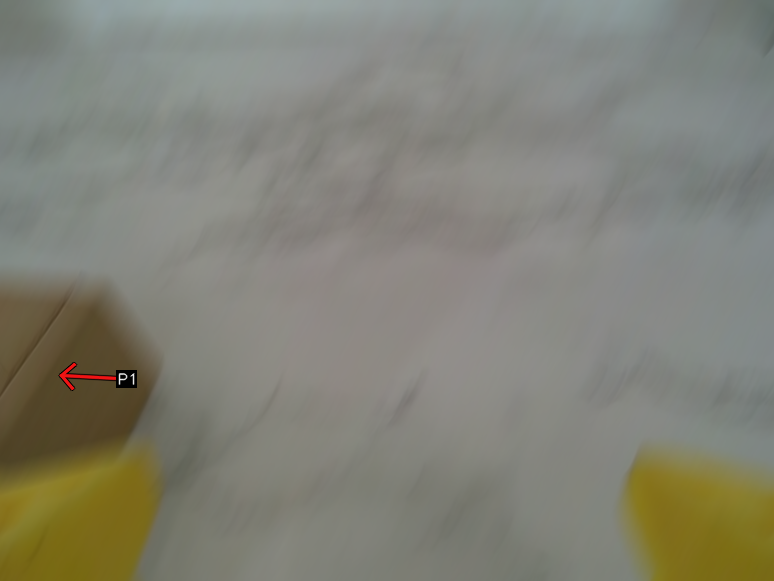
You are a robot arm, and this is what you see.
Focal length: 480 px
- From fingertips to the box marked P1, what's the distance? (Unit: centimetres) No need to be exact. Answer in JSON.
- {"result_cm": 10}
